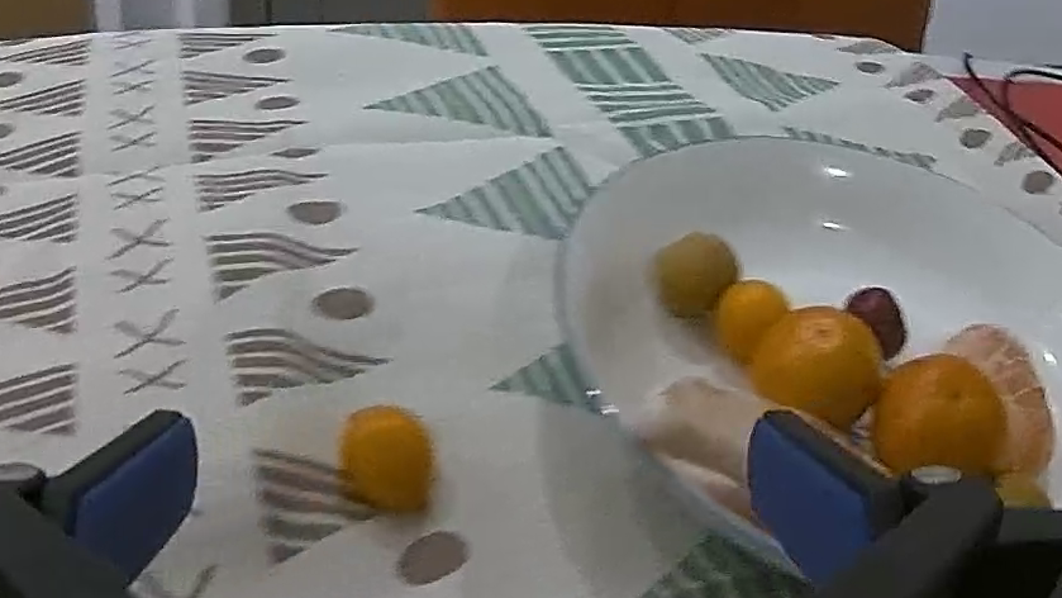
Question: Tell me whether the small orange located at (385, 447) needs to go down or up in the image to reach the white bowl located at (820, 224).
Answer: up

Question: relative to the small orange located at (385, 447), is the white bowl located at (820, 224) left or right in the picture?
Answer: right

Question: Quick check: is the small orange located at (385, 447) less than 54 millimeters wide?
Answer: yes

